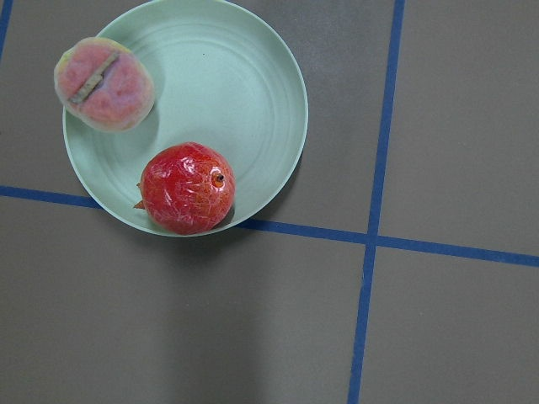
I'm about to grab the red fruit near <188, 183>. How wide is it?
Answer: A grasp on the red fruit near <188, 183> requires a jaw opening of about 0.077 meters.
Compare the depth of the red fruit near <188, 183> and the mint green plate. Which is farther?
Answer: Of the red fruit near <188, 183> and the mint green plate, the camera is farther from the mint green plate.
